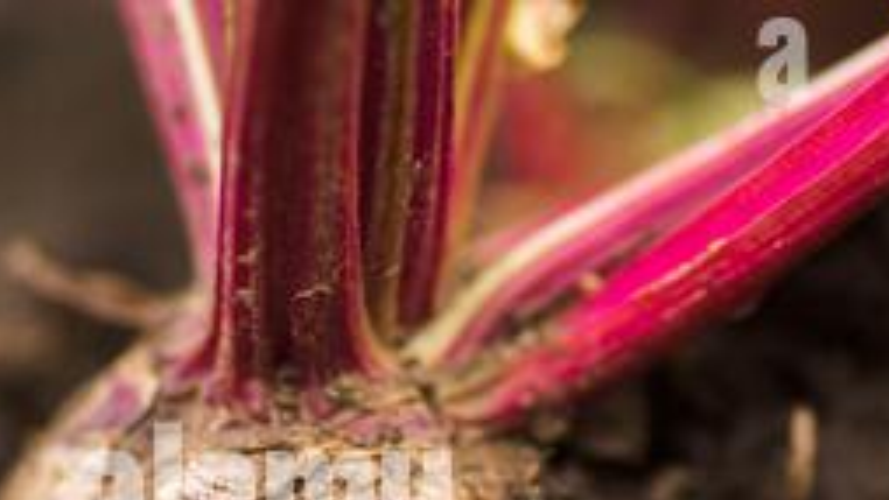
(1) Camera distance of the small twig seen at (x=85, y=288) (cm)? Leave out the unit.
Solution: 37.8
